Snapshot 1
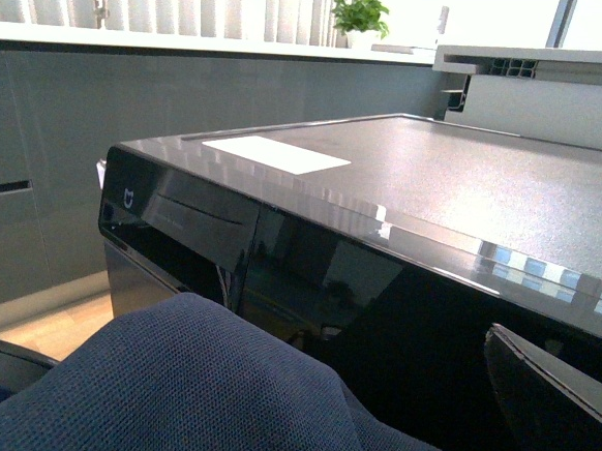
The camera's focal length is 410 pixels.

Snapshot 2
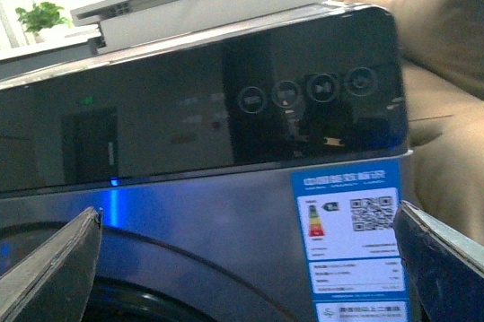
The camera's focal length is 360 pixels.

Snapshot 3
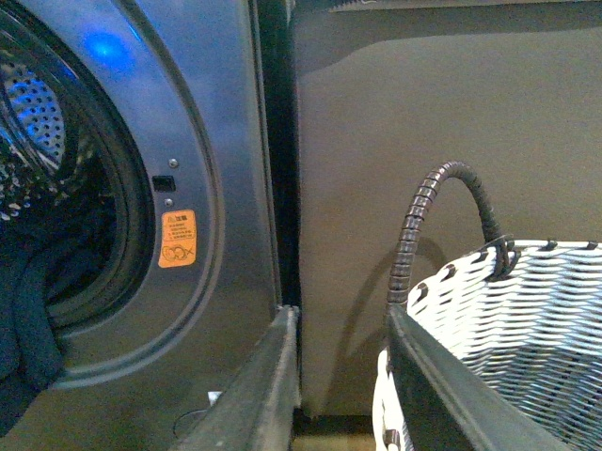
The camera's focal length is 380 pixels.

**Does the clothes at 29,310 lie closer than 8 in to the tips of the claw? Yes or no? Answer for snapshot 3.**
no

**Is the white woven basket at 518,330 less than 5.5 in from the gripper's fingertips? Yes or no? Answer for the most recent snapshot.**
no

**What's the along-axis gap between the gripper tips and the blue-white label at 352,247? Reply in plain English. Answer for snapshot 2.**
4.0 in from the fingertips.

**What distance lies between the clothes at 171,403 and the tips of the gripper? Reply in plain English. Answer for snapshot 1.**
Roughly 1.4 in.

